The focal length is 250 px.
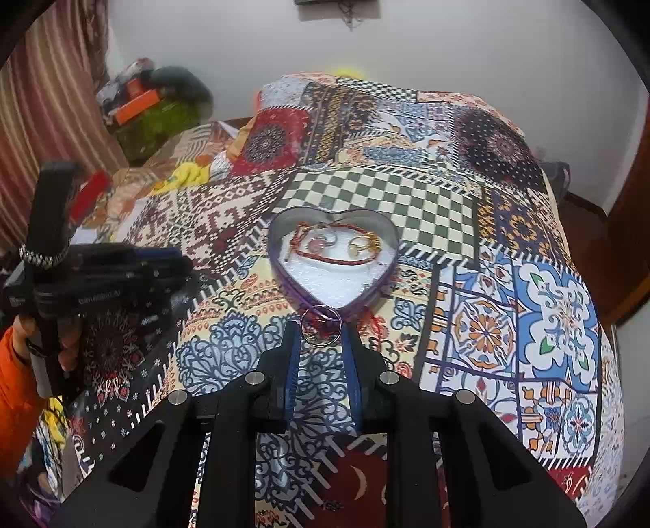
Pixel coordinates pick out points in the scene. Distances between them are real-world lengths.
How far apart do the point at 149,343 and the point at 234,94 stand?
1640 mm

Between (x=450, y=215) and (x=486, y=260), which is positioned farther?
(x=450, y=215)

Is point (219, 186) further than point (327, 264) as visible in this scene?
Yes

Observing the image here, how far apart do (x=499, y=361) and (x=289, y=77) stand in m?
0.77

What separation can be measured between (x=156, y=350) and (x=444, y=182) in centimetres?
33.7

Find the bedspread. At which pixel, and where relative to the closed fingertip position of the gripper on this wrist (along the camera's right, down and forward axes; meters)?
(488, 309), offset (0.137, -0.004, 0.037)

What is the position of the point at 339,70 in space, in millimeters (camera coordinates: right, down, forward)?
(125, -1062, 1026)

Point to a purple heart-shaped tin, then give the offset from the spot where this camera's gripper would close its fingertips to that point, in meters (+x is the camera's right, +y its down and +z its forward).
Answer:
(284, 280), offset (-0.022, -0.029, 0.035)

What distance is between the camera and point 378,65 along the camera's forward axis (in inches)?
37.49

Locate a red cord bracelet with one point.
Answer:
[333,257]

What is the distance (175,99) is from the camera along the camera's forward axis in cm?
111.1

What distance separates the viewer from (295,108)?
1.654ft

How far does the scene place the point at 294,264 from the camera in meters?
0.18

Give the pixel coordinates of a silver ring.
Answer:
(322,325)

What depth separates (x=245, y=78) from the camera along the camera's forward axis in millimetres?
1154

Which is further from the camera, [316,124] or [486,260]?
[316,124]

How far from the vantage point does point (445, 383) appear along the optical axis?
13.6 centimetres

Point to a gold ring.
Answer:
[360, 244]

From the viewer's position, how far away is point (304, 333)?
16.7 centimetres

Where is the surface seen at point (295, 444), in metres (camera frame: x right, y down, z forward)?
(-0.012, 0.095, 0.112)

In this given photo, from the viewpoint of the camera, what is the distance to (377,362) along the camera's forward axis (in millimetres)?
89

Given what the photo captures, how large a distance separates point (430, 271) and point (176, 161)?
1014 mm
